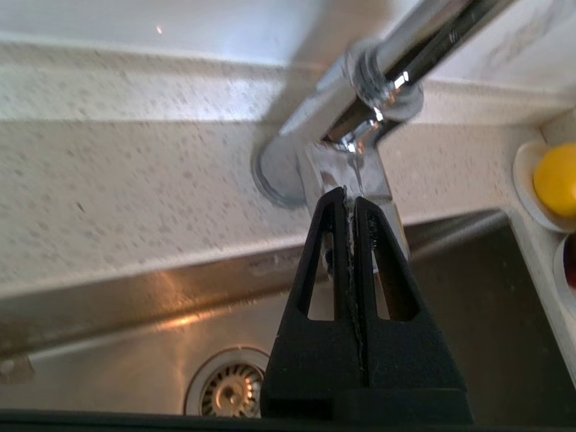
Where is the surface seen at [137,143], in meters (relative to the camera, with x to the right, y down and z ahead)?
(-0.093, -0.045, 0.248)

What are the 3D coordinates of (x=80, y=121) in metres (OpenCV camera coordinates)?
(-0.124, -0.056, 0.239)

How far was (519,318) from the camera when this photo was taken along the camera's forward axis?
42.3 centimetres

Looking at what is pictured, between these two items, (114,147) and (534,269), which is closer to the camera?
(114,147)

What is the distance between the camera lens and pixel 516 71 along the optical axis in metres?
0.385

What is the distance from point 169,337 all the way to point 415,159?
30.7 cm

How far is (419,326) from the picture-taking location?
0.083 metres

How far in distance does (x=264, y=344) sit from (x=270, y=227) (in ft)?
0.768

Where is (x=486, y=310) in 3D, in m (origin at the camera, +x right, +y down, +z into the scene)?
(0.241, 0.115, 0.457)

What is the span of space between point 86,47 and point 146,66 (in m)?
0.032

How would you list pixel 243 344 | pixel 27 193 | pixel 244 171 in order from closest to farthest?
pixel 27 193 < pixel 244 171 < pixel 243 344

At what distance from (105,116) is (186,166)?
0.055 m

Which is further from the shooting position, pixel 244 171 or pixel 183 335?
pixel 183 335

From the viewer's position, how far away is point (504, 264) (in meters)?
0.434

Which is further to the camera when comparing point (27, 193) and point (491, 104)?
point (491, 104)

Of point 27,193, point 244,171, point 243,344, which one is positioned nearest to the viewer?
point 27,193

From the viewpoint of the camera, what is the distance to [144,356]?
0.394 metres

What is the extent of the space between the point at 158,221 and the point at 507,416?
1.508ft

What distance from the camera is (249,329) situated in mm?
448

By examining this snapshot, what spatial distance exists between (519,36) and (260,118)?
24.0cm

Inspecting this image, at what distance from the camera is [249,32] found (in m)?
0.242

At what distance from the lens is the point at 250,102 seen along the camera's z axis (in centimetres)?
28.3

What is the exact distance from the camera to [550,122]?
48.5cm
